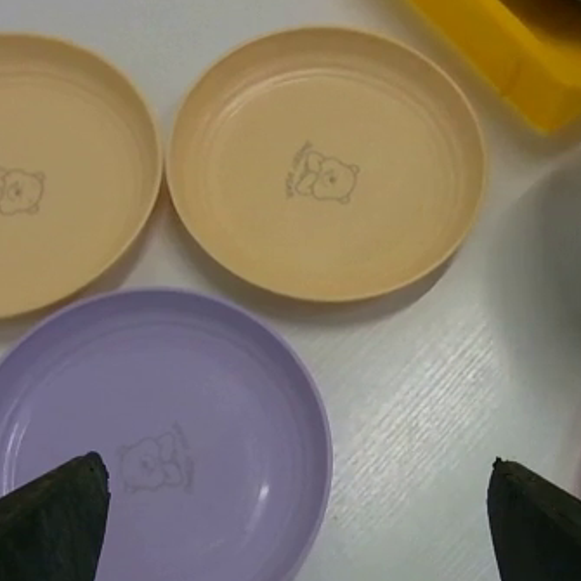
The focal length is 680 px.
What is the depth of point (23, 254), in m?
0.411
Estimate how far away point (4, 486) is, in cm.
36.9
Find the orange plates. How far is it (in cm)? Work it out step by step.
Location: (326, 165)
Edge pixels: (169, 164), (484, 164)
Size in the image = 484 − 169 = 315 px
Physical size ≈ 19.7 cm
Depth = focal length × physical size / size in the image = 680 × 19.7 / 315 = 42.5 cm
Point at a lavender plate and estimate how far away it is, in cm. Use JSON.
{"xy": [144, 463], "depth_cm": 38.0}
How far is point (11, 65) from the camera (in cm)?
44.1
